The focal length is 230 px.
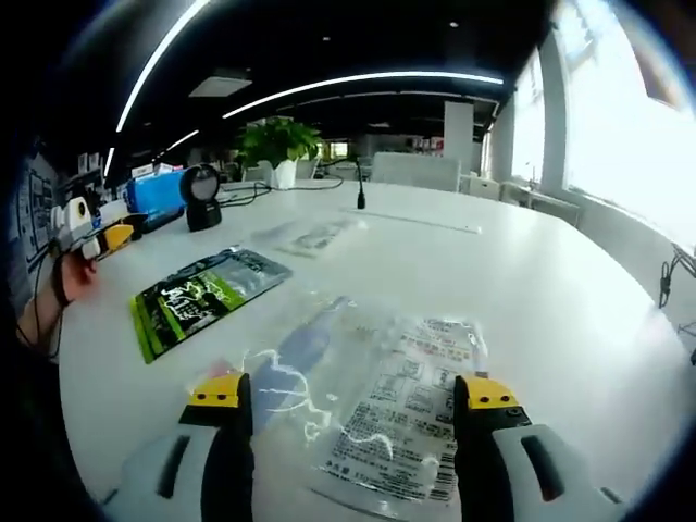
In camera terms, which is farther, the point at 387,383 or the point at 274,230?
the point at 274,230

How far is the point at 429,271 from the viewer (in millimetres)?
246

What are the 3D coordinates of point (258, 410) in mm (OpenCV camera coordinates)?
(-55, 76, 97)

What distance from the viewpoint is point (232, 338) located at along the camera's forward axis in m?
0.143

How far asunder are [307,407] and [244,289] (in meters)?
0.133

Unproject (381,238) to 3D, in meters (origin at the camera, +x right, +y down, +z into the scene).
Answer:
(0.028, -0.043, 0.332)

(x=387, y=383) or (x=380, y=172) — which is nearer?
(x=387, y=383)

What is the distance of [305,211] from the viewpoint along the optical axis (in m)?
0.483

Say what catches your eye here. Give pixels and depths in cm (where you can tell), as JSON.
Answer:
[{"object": "clear printed bag", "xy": [397, 402]}, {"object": "table", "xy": [544, 294], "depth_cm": 20.2}]

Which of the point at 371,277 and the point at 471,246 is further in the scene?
the point at 471,246

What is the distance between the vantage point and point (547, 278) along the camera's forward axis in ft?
0.766

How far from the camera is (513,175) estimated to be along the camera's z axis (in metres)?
2.916

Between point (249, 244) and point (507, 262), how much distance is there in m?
0.369

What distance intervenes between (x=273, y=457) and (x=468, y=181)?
3107mm

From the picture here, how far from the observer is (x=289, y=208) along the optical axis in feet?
1.712

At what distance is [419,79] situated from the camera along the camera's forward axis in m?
3.270

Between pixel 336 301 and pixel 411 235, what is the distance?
8.03 inches

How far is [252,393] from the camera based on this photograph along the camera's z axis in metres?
0.106
